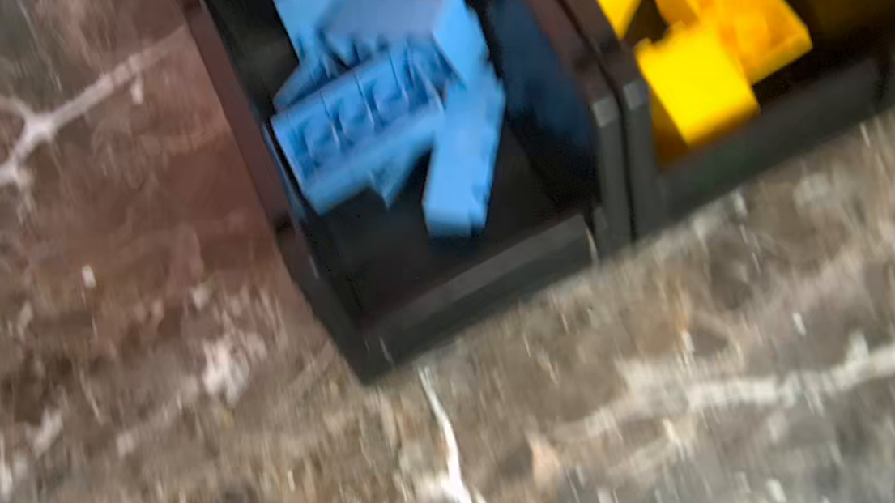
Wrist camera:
Imagine looking back at the camera from the far side of the scene. Would the studs-up blue brick near x=459, y=181 be on your right or left compared to the yellow brick near x=702, y=93?

Right

In image pixels, stepping by dx = x of the yellow brick near x=702, y=93 minus x of the studs-up blue brick near x=459, y=181 moves you which way, left or right?

Right

